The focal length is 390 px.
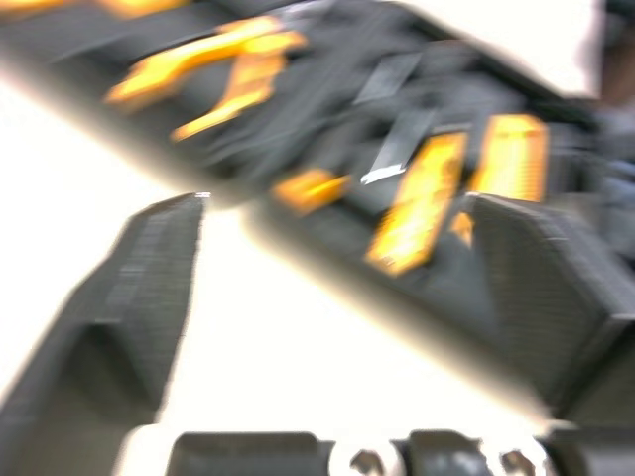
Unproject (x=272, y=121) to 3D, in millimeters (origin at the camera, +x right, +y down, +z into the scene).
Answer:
(-25, -62, 209)

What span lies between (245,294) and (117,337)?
10.9 centimetres

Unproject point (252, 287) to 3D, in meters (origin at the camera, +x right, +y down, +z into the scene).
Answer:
(-0.029, 0.022, 0.171)

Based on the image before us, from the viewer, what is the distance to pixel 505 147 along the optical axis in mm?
248

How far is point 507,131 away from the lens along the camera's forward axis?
0.853ft

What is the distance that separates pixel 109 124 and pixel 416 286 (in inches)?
6.83

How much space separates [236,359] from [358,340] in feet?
0.17

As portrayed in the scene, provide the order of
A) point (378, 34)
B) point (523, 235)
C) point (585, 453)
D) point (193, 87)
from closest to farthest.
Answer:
1. point (585, 453)
2. point (523, 235)
3. point (193, 87)
4. point (378, 34)

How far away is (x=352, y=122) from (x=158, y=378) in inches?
7.26

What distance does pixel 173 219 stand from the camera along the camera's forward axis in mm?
77

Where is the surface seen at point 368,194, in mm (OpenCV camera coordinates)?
(25, -21, 192)

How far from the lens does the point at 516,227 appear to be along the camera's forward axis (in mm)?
78

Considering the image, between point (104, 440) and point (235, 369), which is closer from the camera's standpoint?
point (104, 440)

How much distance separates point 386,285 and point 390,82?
0.494 feet

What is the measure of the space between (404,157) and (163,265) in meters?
0.17

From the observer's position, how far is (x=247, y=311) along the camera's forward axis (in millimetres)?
165

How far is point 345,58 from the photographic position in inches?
10.31

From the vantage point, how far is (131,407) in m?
0.07

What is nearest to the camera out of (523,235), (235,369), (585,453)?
(585,453)

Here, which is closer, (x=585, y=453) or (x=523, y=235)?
(x=585, y=453)

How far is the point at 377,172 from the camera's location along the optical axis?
20.4 cm

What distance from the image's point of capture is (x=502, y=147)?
0.25 m

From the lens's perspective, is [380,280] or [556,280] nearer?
[556,280]
